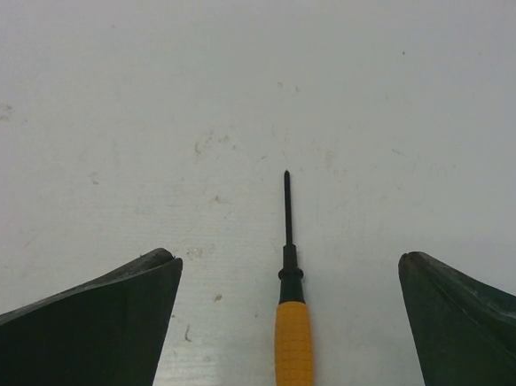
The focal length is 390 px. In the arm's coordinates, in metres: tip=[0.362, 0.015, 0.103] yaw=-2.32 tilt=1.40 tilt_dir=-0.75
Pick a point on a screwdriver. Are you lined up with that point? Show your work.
Screwdriver: pixel (294, 367)
Where the gripper would land, going straight down: (285, 316)
Offset right in the picture ≈ 0.005 m
Offset up in the picture ≈ -0.028 m
Picture right, in the arm's axes = (cos(yaw), sin(yaw)) = (cos(-2.32), sin(-2.32)) = (-0.681, -0.732)
Picture up, in the arm's axes = (-sin(yaw), cos(yaw)) = (0.732, -0.681)
Move = offset right · picture right + offset up · picture up = 0.005 · (-0.681, -0.732) + (-0.028) · (0.732, -0.681) = (-0.024, 0.015) m
Goal = tip + move = (0.362, 0.015) + (-0.024, 0.015) = (0.338, 0.030) m
Length of the move = √((-0.024)² + 0.015²) = 0.028 m
Lined up (within 0.02 m)? 0.028 ≥ 0.02, so no
